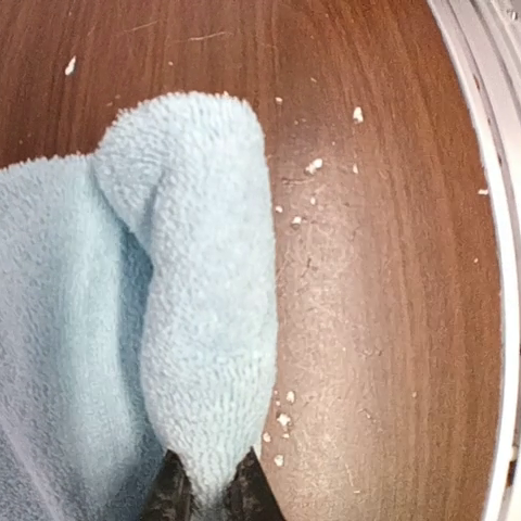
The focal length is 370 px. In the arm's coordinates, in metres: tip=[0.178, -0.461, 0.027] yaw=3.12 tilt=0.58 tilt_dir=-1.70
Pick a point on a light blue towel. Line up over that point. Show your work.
Light blue towel: at (63, 320)
Going straight down, the gripper lands at: (210, 460)
Offset right in the image ≈ -0.042 m
Offset up in the image ≈ 0.039 m
Image right, in the arm's axes = (cos(yaw), sin(yaw)) = (cos(3.12), sin(3.12)) = (-1.000, 0.022)
Image up, in the arm's axes = (-sin(yaw), cos(yaw)) = (-0.022, -1.000)
Move = offset right · image right + offset up · image up = -0.042 · (-1.000, 0.022) + 0.039 · (-0.022, -1.000) = (0.041, -0.040) m
New position = tip + move = (0.178, -0.461) + (0.041, -0.040) = (0.219, -0.501) m
Length of the move = √(0.041² + (-0.040)²) = 0.057 m
Already lined up (within 0.02 m)? 0.057 ≥ 0.02, so no
